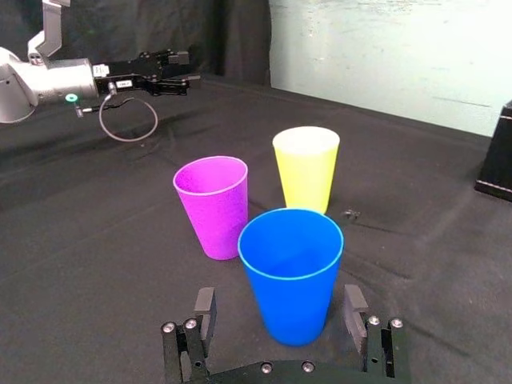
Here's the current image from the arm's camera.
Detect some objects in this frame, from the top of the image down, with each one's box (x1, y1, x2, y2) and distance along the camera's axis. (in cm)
1. yellow cup: [273, 126, 340, 214], 27.9 cm
2. purple cup: [173, 156, 248, 260], 30.5 cm
3. blue cup: [238, 209, 344, 346], 23.9 cm

